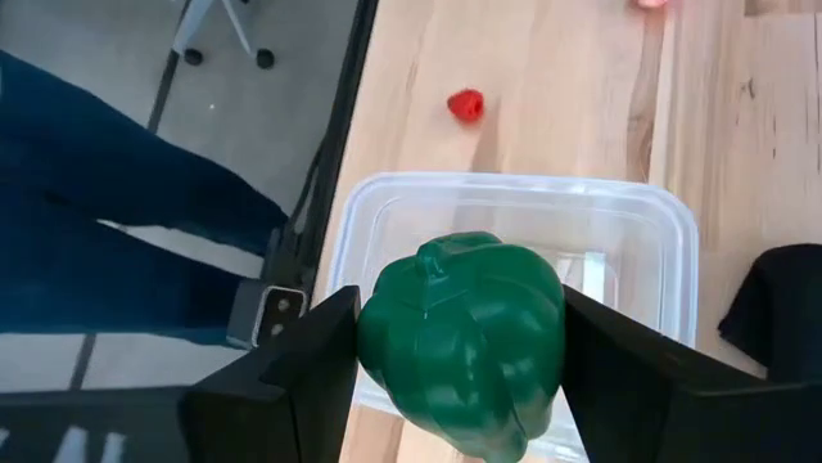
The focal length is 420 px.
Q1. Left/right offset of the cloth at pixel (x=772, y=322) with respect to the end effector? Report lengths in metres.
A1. Right by 0.166 m.

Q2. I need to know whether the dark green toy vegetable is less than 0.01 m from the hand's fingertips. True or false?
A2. False.

